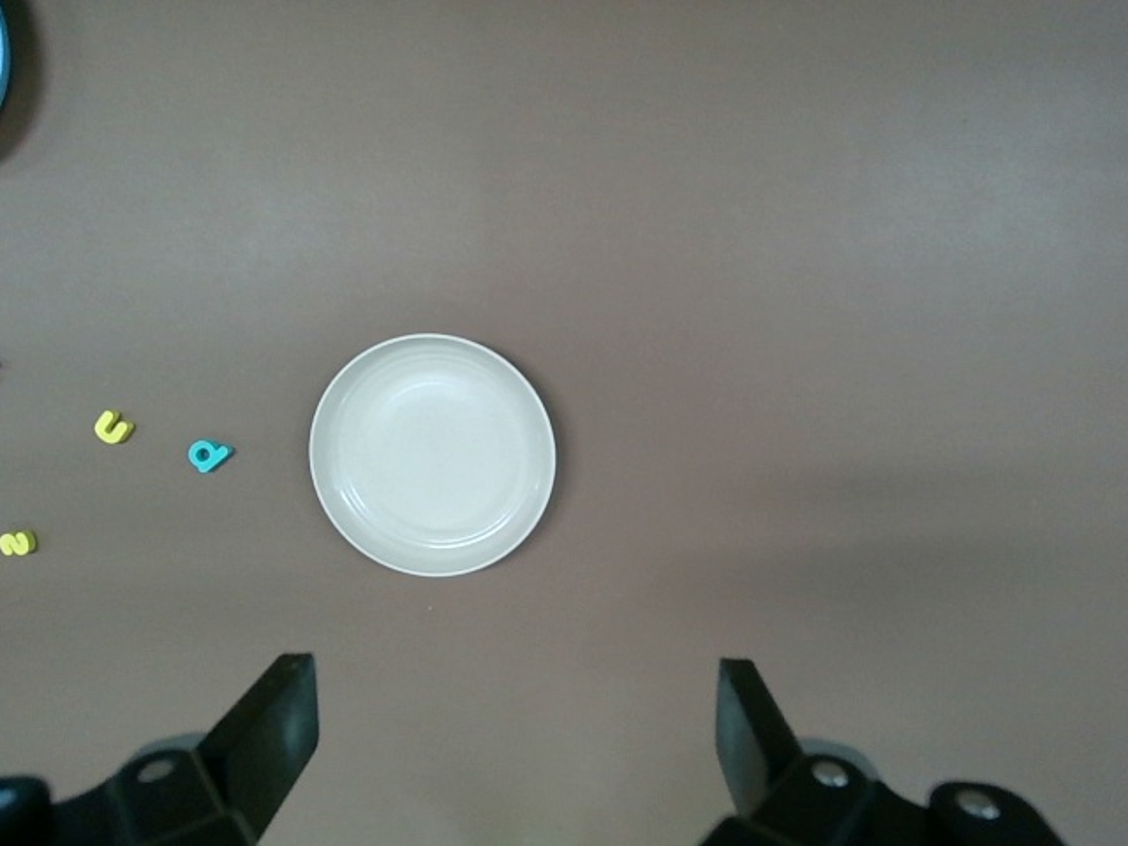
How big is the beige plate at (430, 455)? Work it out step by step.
Physical size ≈ 19.9 cm
Edges: (345, 367), (520, 542)
Size in the image = sqrt((520 - 345)^2 + (542 - 367)^2) = 247 px
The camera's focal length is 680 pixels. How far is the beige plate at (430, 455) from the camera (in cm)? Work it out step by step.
Distance from the camera = focal length * physical size / size in the image = 680 * 19.9 / 247 = 54.8 cm
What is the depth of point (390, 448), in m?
0.565
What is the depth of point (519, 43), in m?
0.521
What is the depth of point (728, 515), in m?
0.573
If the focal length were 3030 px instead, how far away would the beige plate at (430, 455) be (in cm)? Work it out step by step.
Distance from the camera = focal length * physical size / size in the image = 3030 * 19.9 / 247 = 244.1 cm
